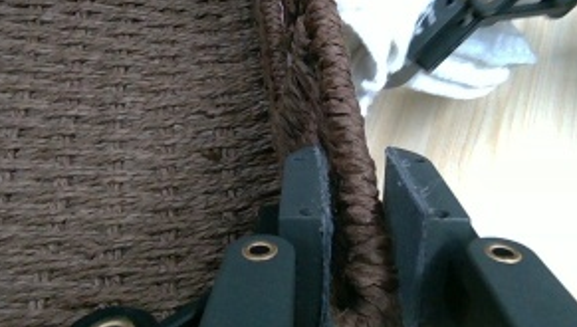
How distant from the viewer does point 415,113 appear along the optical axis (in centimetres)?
25.2

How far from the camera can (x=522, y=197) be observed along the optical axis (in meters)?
0.229

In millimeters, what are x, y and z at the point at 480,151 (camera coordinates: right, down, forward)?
(111, -7, 242)

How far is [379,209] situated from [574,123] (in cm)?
22.6

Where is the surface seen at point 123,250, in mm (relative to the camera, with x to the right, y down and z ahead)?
(-73, 39, 198)

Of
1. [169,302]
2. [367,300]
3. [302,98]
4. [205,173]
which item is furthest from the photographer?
[205,173]

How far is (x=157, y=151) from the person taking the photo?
0.220 meters

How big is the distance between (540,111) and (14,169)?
293mm

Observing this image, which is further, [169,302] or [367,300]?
[169,302]

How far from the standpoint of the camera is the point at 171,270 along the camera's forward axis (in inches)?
7.67

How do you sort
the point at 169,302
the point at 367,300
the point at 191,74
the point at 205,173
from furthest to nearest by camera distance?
1. the point at 191,74
2. the point at 205,173
3. the point at 169,302
4. the point at 367,300

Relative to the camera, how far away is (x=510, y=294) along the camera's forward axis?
0.194 feet

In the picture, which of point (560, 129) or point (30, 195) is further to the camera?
point (560, 129)

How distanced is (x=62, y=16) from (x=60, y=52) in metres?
0.027

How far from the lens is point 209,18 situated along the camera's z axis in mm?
259

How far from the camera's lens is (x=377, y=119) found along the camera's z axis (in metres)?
0.248

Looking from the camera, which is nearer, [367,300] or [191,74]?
[367,300]

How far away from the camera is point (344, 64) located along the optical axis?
0.127 m

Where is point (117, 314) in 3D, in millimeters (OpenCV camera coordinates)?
(-24, 21, 63)

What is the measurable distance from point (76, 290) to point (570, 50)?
328 mm

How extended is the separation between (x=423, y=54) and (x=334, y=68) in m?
0.043

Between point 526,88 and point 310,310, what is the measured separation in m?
0.249

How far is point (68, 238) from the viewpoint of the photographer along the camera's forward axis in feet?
0.653
